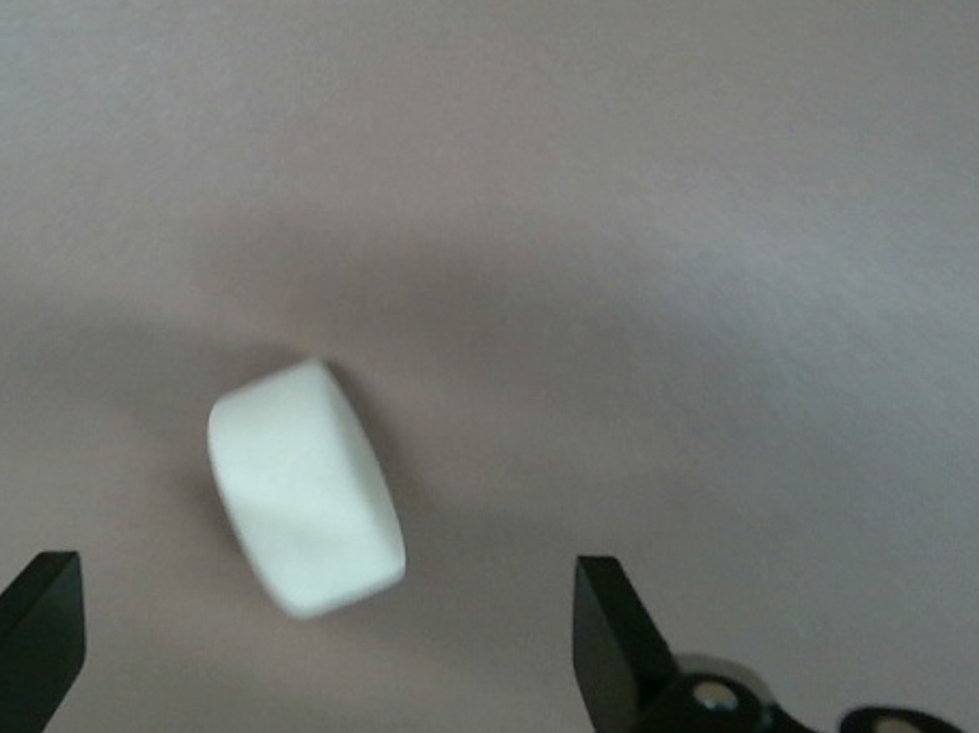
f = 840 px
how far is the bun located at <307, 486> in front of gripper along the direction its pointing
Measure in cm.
4.5 cm
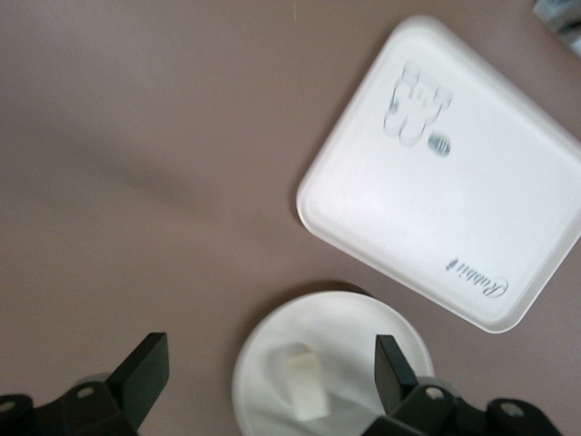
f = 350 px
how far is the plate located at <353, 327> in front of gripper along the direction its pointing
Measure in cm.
21.1 cm
